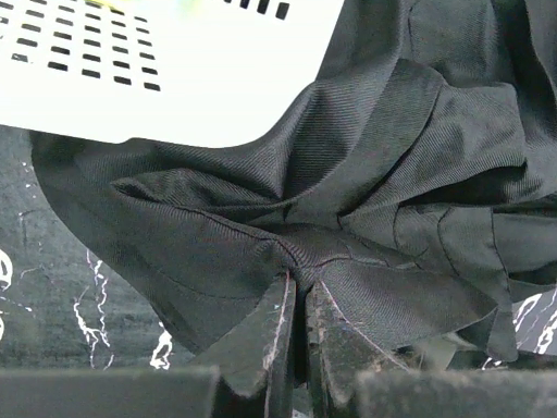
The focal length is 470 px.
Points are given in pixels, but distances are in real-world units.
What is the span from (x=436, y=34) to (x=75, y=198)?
241mm

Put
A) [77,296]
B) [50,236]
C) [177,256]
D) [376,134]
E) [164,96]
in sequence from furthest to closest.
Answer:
[77,296]
[50,236]
[376,134]
[177,256]
[164,96]

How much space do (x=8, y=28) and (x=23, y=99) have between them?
3.6 cm

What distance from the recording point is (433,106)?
266 millimetres

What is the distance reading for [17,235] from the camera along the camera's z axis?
0.891 ft

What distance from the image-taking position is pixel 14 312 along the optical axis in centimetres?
29.0

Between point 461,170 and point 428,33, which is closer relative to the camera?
point 461,170

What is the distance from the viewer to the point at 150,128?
16.6cm

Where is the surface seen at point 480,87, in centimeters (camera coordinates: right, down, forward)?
(12.4, -7.5, 28.3)

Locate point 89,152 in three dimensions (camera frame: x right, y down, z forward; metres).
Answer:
(-0.084, -0.025, 0.216)

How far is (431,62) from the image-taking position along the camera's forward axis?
0.30 metres

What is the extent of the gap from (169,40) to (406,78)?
0.426 ft

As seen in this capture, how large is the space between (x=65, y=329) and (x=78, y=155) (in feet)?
0.47

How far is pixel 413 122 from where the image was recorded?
0.26 metres

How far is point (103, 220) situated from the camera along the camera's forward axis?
214 mm

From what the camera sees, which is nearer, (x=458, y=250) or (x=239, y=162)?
(x=239, y=162)

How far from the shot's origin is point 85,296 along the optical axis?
0.991ft

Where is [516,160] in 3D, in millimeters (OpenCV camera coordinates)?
(150, -30, 287)

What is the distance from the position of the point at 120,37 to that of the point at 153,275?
0.331 feet

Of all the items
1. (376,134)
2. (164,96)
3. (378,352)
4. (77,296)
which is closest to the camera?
(378,352)

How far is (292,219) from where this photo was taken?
0.22m

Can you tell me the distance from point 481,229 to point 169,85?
0.20 meters

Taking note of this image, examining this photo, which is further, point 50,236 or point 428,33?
point 428,33
